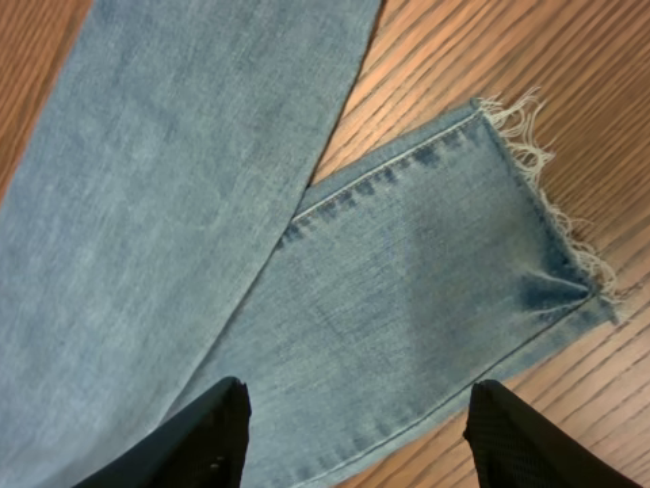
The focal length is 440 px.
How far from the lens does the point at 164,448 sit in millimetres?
65

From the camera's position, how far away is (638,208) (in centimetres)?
19.3

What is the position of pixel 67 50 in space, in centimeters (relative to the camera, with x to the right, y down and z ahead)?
(-14.6, -10.9, 25.8)

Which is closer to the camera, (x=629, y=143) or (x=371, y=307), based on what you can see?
(x=629, y=143)

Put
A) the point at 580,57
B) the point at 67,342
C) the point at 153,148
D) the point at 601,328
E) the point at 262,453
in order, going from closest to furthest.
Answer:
the point at 580,57 < the point at 601,328 < the point at 153,148 < the point at 262,453 < the point at 67,342

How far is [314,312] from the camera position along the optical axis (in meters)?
0.252

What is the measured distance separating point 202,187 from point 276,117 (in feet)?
0.196

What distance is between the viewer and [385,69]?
8.33 inches

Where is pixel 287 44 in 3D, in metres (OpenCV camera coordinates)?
(-0.018, -0.101, 0.222)

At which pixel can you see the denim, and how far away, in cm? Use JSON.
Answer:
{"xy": [375, 283], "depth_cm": 23.8}

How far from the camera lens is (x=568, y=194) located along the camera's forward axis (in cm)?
20.1

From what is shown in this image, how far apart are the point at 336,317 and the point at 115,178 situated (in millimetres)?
154

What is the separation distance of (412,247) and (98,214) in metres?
0.191

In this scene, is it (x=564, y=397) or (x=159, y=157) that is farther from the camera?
(x=159, y=157)

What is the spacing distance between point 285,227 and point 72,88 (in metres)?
0.148

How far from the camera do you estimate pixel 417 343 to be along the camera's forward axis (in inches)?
9.43

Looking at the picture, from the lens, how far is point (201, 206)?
0.842 feet

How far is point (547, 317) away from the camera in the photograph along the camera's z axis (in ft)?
0.704
